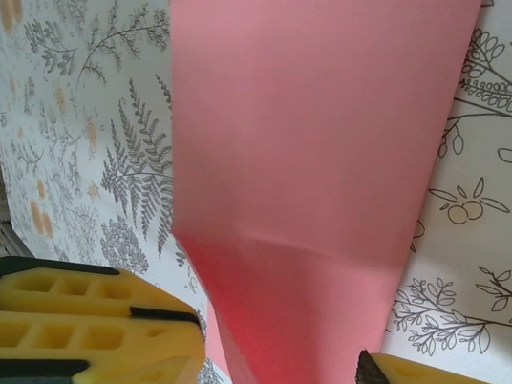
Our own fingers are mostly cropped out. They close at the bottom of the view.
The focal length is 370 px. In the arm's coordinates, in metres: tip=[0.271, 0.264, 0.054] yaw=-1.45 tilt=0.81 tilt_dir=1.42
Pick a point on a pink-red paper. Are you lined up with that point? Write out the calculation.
Pink-red paper: at (311, 102)
Going straight down, the gripper lands at: (366, 316)
Gap right in the image ≈ -0.022 m
Gap up in the image ≈ 0.068 m
Image right, in the arm's axes = (cos(yaw), sin(yaw)) = (cos(-1.45), sin(-1.45)) = (0.121, -0.993)
Image up, in the arm's axes = (-sin(yaw), cos(yaw)) = (0.993, 0.121)
Move = gap right · image right + gap up · image up = -0.022 · (0.121, -0.993) + 0.068 · (0.993, 0.121) = (0.065, 0.030) m
Goal = tip + move = (0.271, 0.264) + (0.065, 0.030) = (0.336, 0.294) m
Distance to move = √(0.065² + 0.030²) = 0.072 m
Lined up (within 0.02 m)? 0.072 ≥ 0.02, so no
